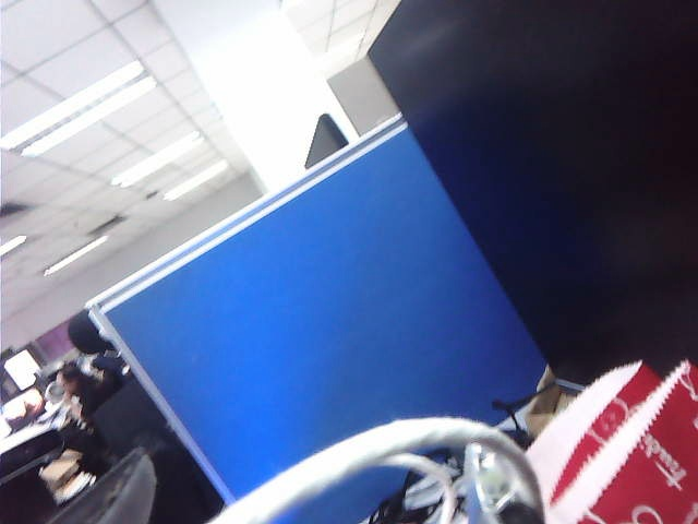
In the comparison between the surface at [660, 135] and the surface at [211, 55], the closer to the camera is the surface at [660, 135].
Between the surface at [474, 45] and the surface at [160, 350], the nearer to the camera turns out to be the surface at [474, 45].
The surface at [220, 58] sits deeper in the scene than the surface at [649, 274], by 104.8 in.
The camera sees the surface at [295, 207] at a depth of 26.8 in.
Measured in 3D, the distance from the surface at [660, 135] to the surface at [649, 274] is 3.7 in.
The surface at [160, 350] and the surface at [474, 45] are 21.5 in apart.
